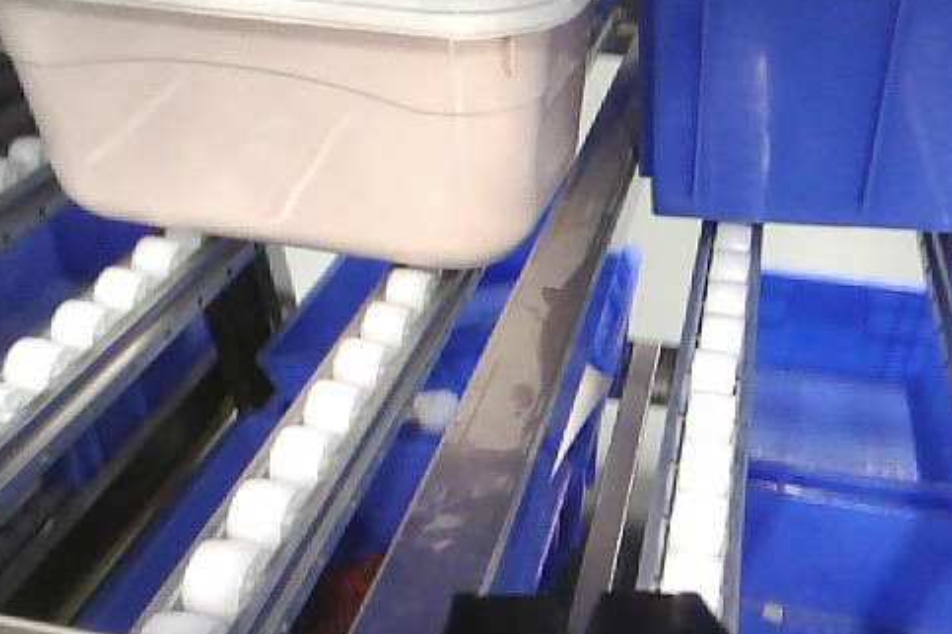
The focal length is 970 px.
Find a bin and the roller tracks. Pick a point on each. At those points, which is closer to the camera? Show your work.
Bin: at (292, 125), depth ≈ 47.8 cm
Roller tracks: at (710, 449), depth ≈ 42.8 cm
Depths: 42.8 < 47.8
Closer: roller tracks
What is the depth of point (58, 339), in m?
0.480
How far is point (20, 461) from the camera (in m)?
0.435
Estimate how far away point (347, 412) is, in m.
0.436
